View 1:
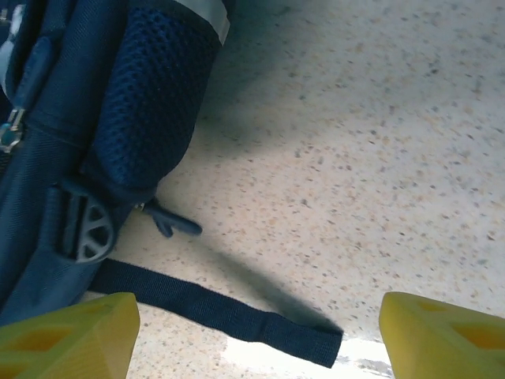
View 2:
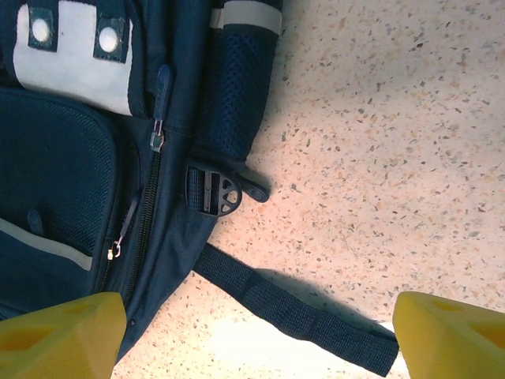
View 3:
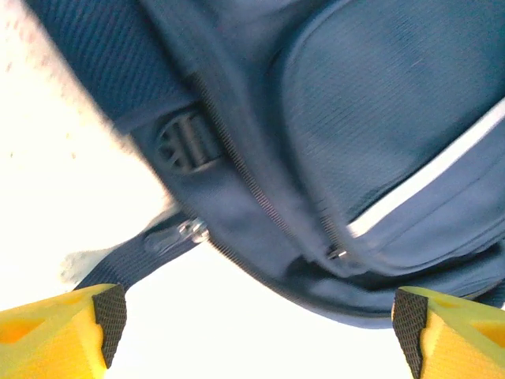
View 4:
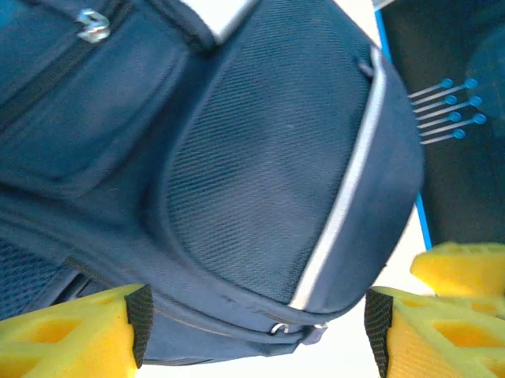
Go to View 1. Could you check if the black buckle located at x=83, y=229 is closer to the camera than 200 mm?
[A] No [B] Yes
B
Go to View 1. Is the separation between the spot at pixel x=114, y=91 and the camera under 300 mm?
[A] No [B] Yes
B
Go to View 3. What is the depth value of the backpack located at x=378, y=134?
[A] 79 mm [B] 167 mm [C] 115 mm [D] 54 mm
B
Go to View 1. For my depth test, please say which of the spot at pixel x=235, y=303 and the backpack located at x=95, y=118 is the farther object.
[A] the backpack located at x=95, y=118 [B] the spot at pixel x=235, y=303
B
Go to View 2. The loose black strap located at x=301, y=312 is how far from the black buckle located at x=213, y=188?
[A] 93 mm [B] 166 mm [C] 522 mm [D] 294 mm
A
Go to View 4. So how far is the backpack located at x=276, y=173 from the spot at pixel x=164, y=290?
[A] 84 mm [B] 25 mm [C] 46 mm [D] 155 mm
A
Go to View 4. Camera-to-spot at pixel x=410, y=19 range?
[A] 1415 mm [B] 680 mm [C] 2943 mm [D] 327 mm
B
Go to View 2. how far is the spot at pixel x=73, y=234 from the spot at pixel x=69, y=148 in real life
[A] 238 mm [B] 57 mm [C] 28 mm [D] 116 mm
B
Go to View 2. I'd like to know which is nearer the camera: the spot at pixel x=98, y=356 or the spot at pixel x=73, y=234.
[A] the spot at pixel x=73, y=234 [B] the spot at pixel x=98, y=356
B
